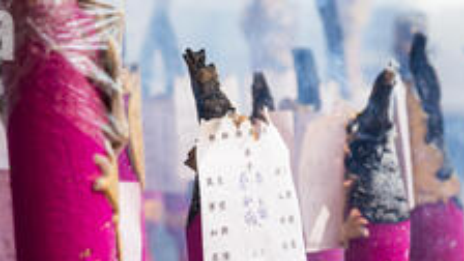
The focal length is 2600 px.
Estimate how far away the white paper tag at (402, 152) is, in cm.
181.2
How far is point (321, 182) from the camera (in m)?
1.783
